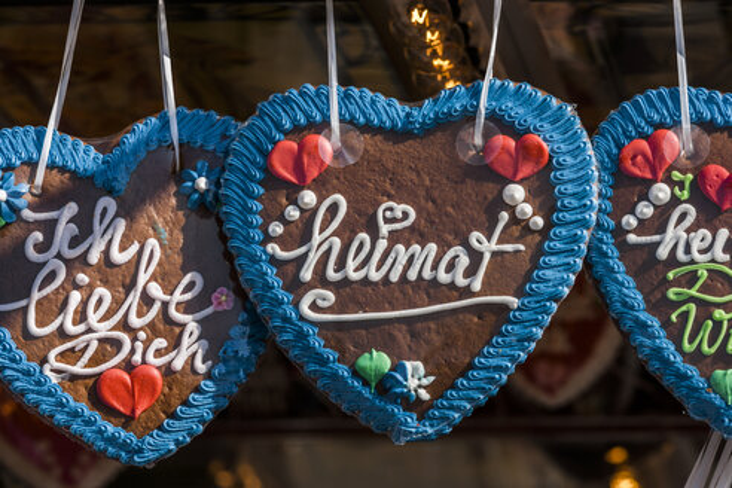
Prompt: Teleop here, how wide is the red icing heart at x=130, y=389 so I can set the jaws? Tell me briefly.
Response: About 3.5 cm.

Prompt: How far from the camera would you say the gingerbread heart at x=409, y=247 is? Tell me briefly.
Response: About 81.0 cm from the camera.

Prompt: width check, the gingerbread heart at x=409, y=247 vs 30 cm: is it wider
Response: No

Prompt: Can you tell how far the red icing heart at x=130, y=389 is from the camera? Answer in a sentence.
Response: I'd estimate 80.7 cm.

